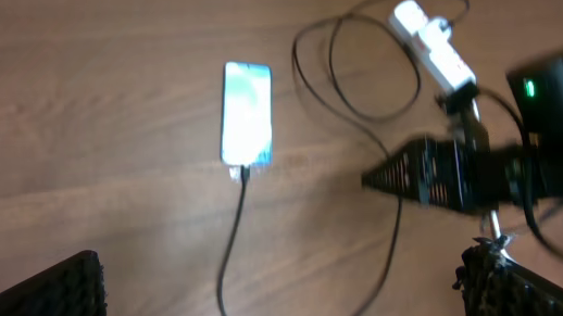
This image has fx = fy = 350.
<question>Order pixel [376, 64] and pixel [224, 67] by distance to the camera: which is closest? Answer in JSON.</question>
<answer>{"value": "pixel [224, 67]"}</answer>
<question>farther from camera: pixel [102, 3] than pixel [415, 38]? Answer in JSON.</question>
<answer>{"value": false}</answer>
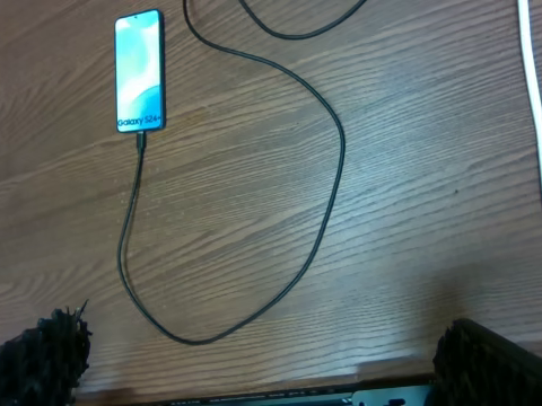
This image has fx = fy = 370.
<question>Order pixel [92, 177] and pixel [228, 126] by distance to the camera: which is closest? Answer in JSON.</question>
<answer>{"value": "pixel [228, 126]"}</answer>
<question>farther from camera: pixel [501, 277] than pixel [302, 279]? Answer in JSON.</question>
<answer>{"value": false}</answer>
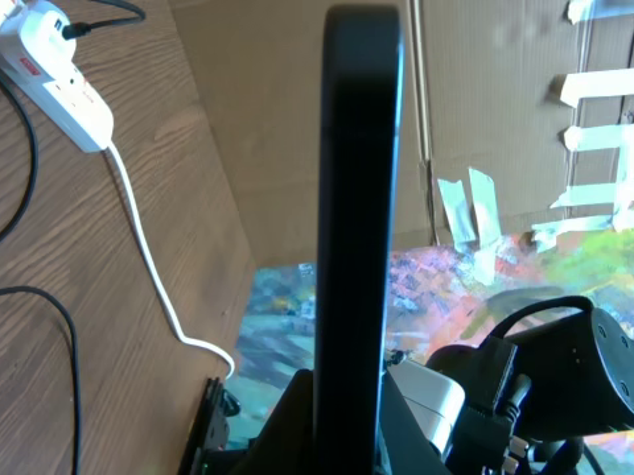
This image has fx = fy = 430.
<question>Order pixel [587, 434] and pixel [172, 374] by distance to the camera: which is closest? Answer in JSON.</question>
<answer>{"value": "pixel [587, 434]"}</answer>
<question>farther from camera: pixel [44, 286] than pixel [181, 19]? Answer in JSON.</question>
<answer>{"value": false}</answer>
